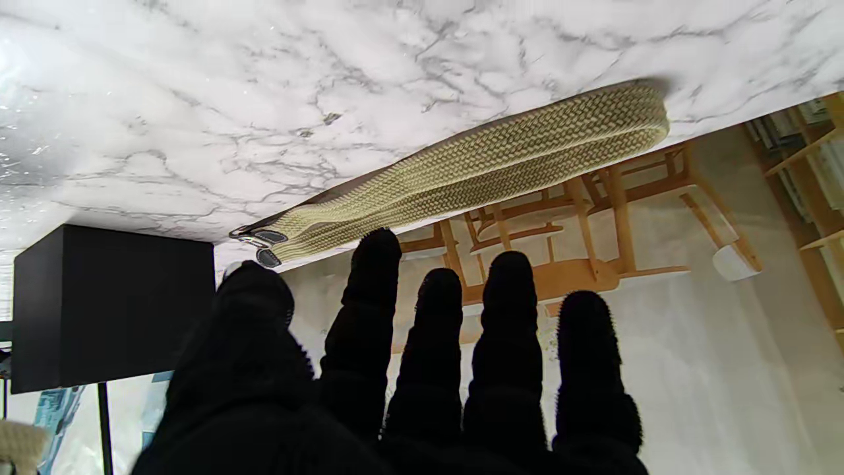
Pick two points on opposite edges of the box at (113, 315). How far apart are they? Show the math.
Physical span ≈ 14.3 cm
Edges: (113, 231), (113, 379)
Span in the image = 379 − 231 = 148 px
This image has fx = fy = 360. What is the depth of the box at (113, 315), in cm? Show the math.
Distance = focal length × physical span / span in the image = 360 × 14.3 / 148 = 34.8 cm
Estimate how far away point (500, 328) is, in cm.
11.8
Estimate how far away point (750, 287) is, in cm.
48.5
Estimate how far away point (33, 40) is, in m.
0.146
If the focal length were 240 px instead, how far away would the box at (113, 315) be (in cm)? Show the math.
Distance = focal length × physical span / span in the image = 240 × 14.3 / 148 = 23.2 cm
